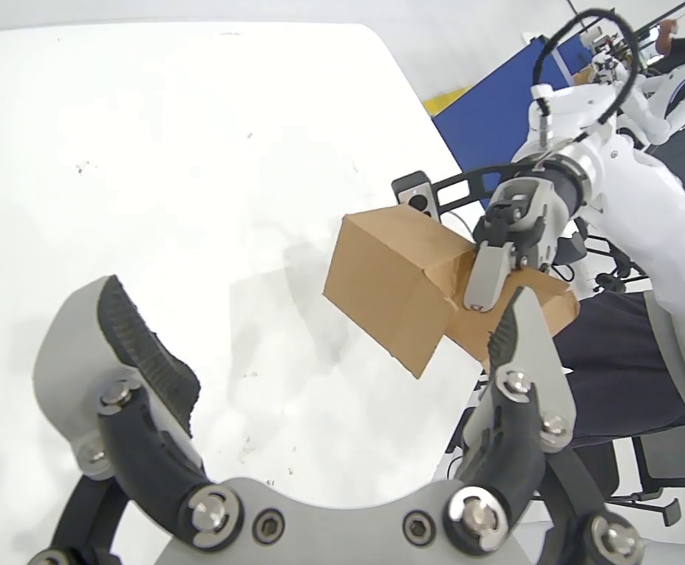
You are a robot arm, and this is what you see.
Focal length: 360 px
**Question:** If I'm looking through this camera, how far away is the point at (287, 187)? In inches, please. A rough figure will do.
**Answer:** 16 in

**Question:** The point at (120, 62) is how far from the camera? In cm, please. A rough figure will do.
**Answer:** 32 cm

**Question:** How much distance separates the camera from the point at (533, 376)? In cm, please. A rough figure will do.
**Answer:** 9 cm

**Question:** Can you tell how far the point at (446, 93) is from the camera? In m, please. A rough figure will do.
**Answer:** 2.44 m

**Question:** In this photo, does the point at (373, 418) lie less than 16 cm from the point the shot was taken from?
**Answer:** no

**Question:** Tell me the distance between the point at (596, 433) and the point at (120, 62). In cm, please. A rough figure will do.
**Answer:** 112 cm

